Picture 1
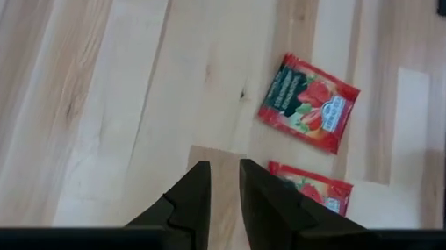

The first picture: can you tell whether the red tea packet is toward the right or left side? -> right
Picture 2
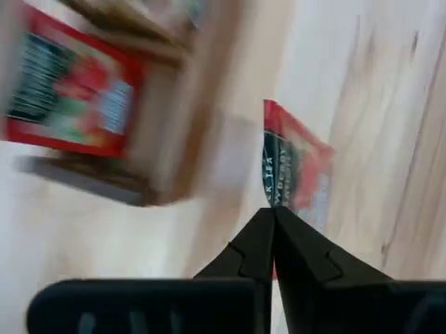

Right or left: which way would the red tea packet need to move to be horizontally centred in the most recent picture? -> right
